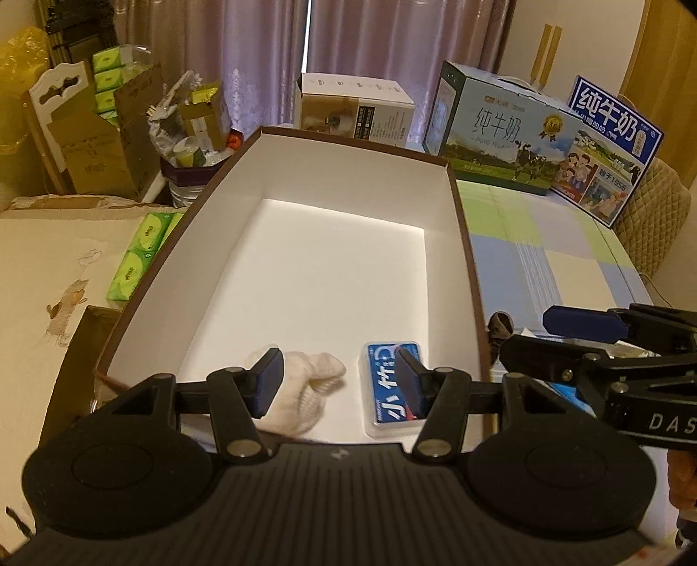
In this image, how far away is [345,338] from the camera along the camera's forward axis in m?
0.312

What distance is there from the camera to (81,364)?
408 millimetres

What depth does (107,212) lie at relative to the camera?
76.8 centimetres

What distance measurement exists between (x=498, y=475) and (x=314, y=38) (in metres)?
1.424

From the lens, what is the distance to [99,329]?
0.463m

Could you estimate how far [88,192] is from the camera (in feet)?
2.618

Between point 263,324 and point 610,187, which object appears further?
point 610,187

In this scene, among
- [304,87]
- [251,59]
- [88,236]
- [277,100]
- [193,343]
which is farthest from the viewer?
[277,100]

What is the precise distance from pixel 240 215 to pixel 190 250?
0.394ft

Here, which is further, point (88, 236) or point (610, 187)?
point (88, 236)

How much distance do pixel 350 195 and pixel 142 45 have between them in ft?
4.902

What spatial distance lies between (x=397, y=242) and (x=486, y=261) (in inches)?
5.09

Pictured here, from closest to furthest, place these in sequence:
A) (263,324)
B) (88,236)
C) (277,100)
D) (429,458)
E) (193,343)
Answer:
(429,458) → (193,343) → (263,324) → (88,236) → (277,100)

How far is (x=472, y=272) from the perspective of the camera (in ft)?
0.784

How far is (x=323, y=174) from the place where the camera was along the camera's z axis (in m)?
0.394

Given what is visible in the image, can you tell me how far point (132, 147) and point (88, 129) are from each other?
6.43 inches

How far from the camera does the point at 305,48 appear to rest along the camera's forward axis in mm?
1081

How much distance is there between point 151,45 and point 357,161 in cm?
144.9

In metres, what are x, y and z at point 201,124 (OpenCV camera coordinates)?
(-0.407, -0.447, 0.816)

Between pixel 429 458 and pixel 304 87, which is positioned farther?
pixel 304 87

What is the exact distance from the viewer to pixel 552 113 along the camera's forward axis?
419 mm

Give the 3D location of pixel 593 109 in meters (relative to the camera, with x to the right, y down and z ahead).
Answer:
(0.495, -0.326, 0.422)

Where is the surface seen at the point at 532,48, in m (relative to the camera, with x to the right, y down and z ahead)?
(0.651, -0.771, 0.741)
